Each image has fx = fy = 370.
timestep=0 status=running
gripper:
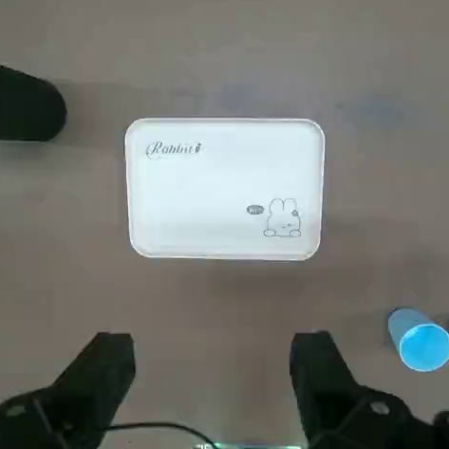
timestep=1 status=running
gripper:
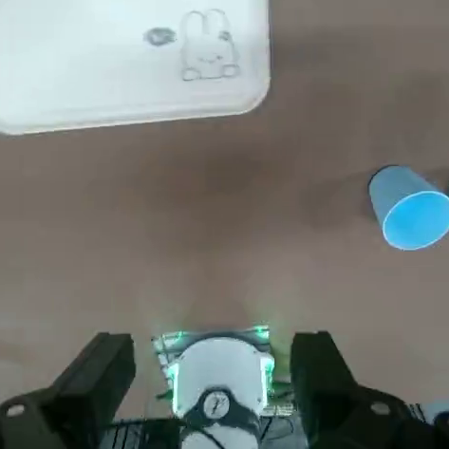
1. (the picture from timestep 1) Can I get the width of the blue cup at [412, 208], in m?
0.070 m.
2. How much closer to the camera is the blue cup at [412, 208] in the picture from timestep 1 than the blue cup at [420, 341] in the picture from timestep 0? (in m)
0.137 m.
